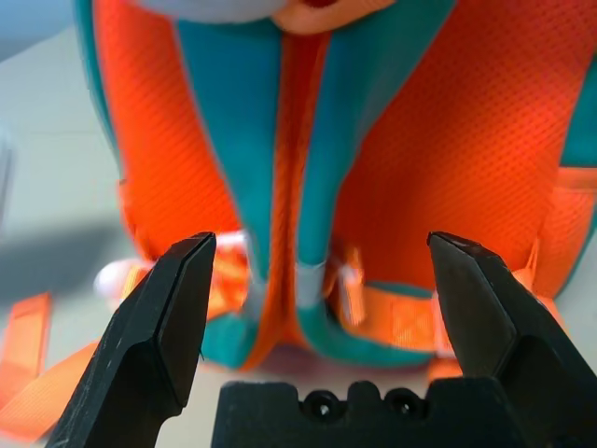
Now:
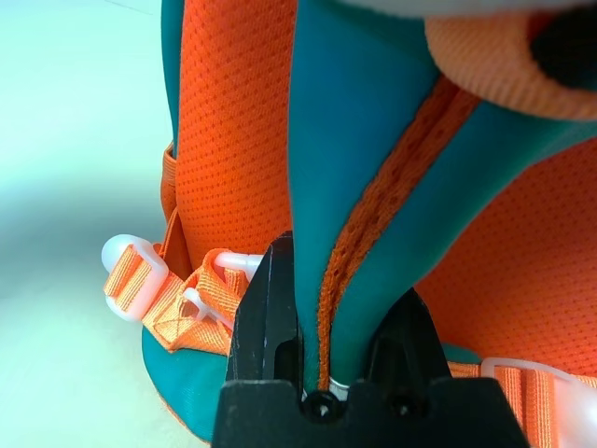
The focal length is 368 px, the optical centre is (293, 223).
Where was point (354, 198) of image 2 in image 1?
moved
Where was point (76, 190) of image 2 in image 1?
out of view
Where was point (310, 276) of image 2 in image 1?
moved
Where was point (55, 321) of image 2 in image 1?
out of view
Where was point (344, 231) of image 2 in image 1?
moved
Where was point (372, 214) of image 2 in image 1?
moved
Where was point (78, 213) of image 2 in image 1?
out of view
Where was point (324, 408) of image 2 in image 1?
on the gripper
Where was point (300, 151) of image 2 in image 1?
moved
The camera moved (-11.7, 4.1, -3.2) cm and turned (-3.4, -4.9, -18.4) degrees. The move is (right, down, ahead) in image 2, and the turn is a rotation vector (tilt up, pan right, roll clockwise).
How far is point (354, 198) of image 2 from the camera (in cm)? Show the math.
Match in image 1: it moved, so can't triangulate
Depth ≈ 6.7 cm
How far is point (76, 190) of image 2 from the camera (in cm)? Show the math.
Match in image 1: out of view, so can't triangulate
Depth ≈ 29.1 cm
